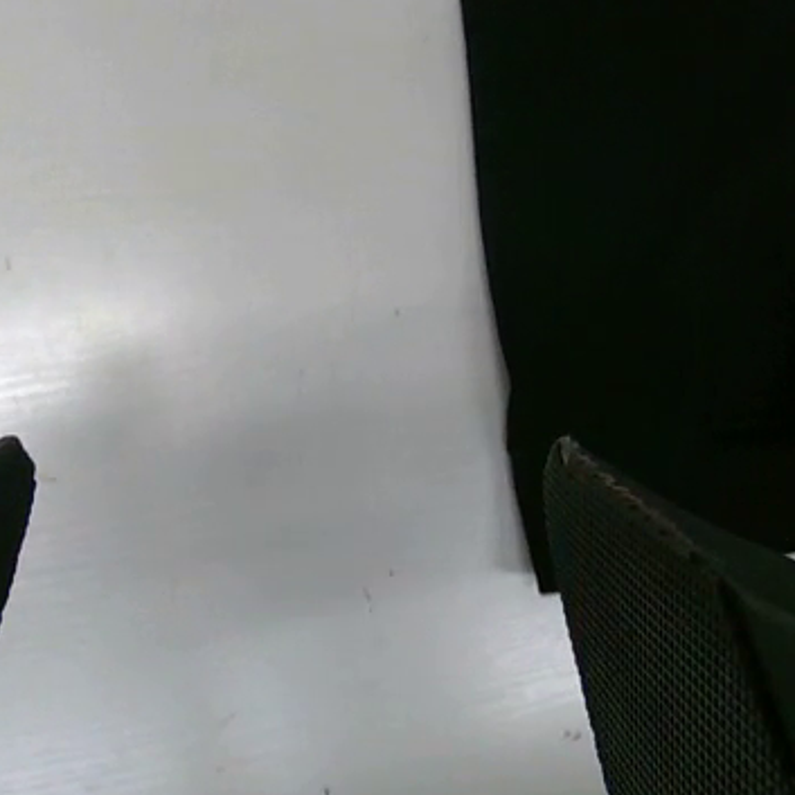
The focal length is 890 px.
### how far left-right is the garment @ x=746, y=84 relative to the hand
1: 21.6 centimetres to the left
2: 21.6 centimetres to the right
2

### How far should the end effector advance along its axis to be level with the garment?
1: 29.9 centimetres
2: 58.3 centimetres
1

